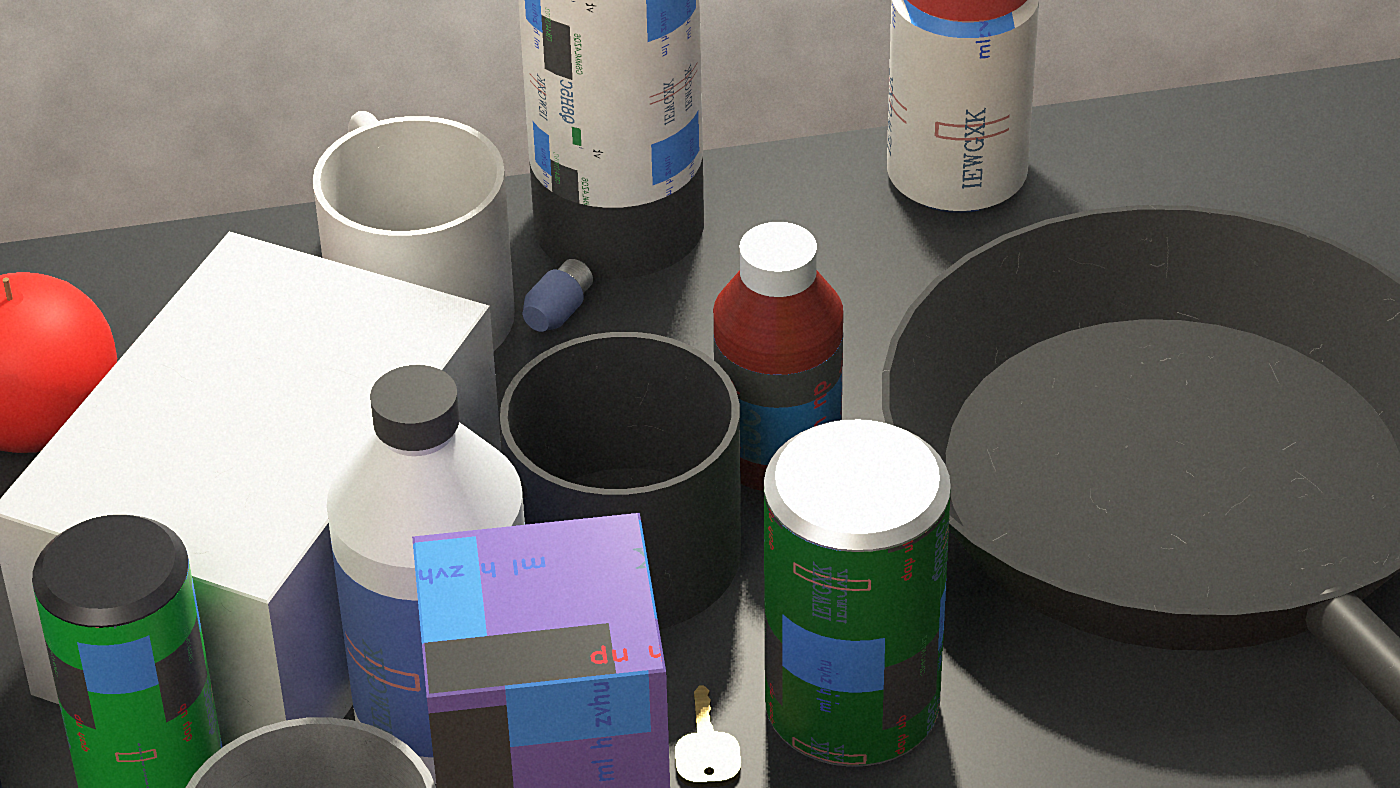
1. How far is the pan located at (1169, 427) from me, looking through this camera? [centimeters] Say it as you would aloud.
One hundred thirty-two centimetres.
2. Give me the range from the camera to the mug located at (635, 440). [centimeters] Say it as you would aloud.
One hundred thirty centimetres.
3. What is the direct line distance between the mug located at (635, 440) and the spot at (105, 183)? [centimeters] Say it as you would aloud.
Sixty-four centimetres.
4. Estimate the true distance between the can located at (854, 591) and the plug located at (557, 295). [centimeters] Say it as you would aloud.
Twenty-nine centimetres.
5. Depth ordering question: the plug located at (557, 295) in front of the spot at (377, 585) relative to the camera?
No.
